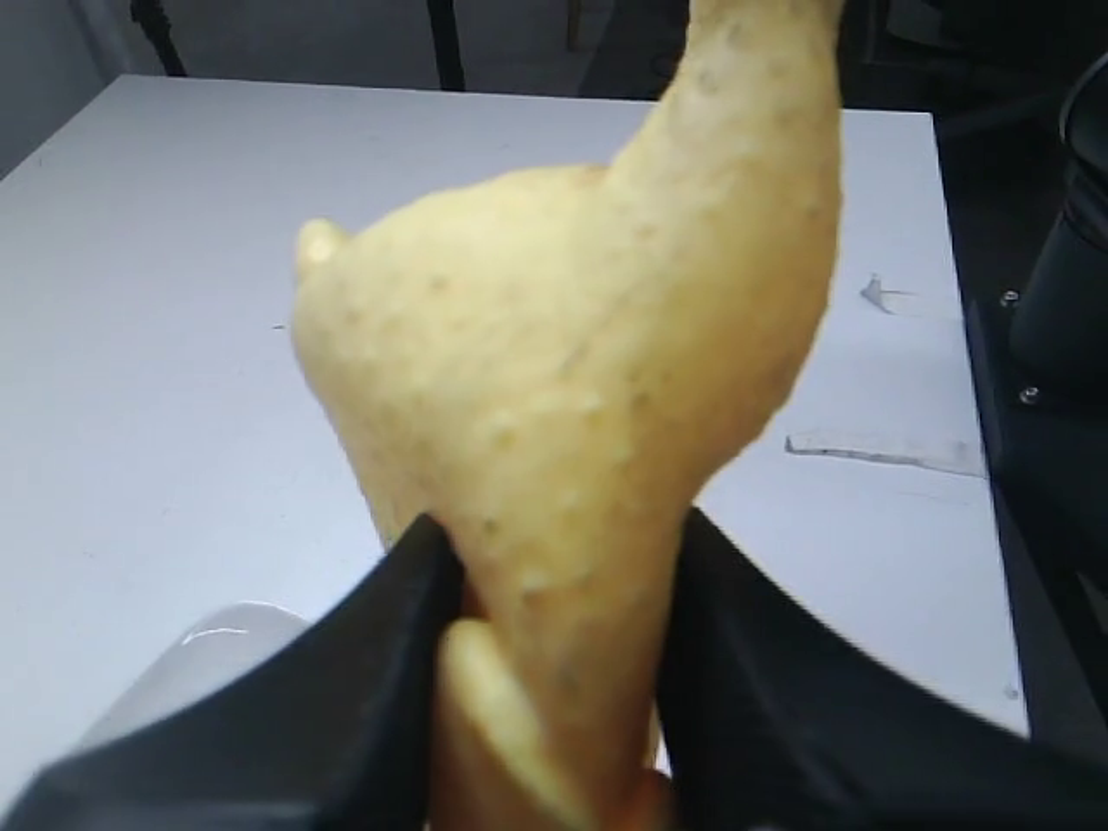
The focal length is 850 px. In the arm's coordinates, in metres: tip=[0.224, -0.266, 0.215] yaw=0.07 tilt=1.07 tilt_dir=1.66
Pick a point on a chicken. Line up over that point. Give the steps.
Chicken: pixel (587, 381)
Where the gripper would land: (562, 604)
Error right in the picture ≈ 0.003 m
Error up in the picture ≈ 0.007 m
Picture right, in the arm's axes = (cos(yaw), sin(yaw)) = (cos(0.07), sin(0.07)) = (0.998, 0.070)
Picture up, in the arm's axes = (-sin(yaw), cos(yaw)) = (-0.070, 0.998)
Move = error right × picture right + error up × picture up = 0.003 × (0.998, 0.070) + 0.007 × (-0.070, 0.998) = (0.003, 0.007) m
Goal = tip + move = (0.224, -0.266) + (0.003, 0.007) = (0.227, -0.259) m
Distance to move = √(0.003² + 0.007²) = 0.008 m
Lined up to begin with (within 0.02 m)? 0.008 < 0.02, so yes
